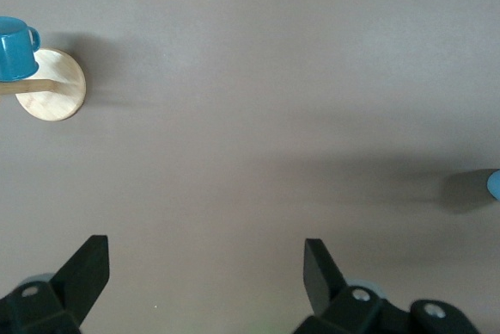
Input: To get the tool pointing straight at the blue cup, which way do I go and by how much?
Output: 11.5 inches left; 5.8 inches up
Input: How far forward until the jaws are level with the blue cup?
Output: 11.7 inches
